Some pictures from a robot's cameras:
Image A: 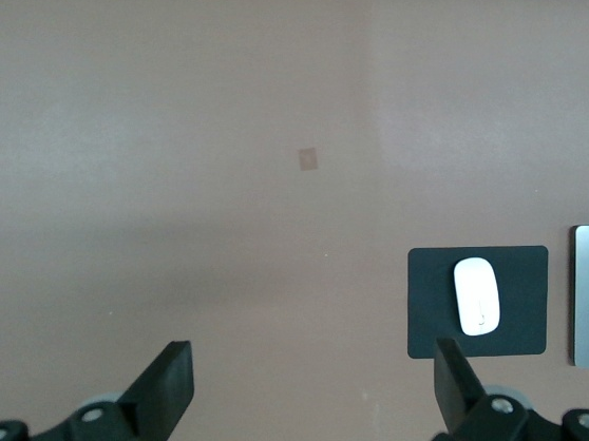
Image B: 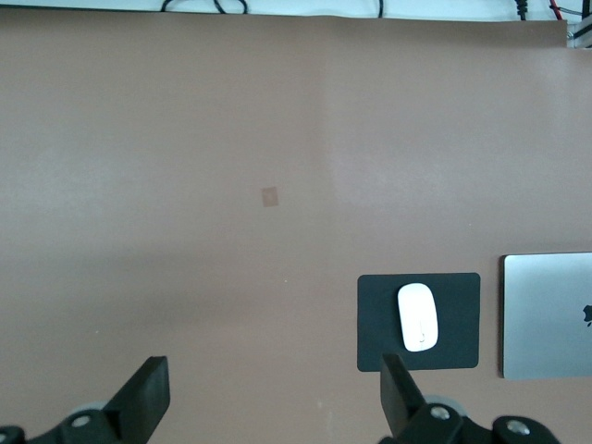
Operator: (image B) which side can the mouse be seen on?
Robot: Right.
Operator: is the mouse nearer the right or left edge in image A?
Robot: Right.
